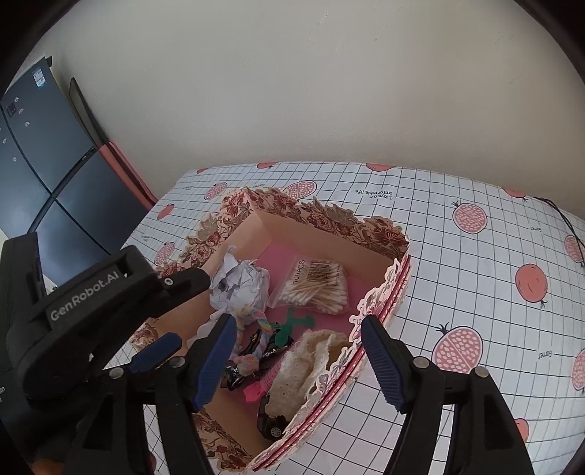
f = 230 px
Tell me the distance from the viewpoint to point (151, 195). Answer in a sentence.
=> From the lens, point (151, 195) is about 1149 millimeters away.
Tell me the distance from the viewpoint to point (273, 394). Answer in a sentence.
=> From the lens, point (273, 394) is about 131 millimeters away.
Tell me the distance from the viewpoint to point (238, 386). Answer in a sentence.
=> From the lens, point (238, 386) is about 227 millimeters away.
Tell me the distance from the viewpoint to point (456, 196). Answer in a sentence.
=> From the lens, point (456, 196) is about 307 millimeters away.
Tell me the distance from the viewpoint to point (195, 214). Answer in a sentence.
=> From the lens, point (195, 214) is about 519 millimeters away.
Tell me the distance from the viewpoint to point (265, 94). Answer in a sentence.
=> From the lens, point (265, 94) is about 437 millimeters away.
